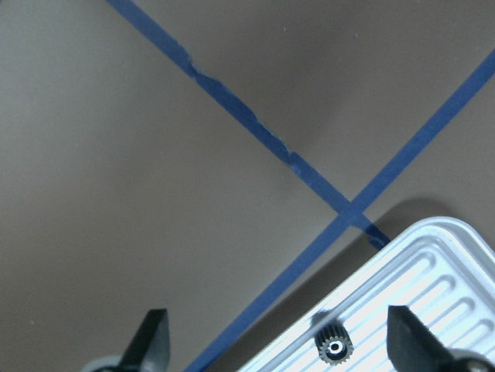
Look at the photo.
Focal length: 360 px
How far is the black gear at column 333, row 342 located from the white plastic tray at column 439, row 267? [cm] 8.0cm
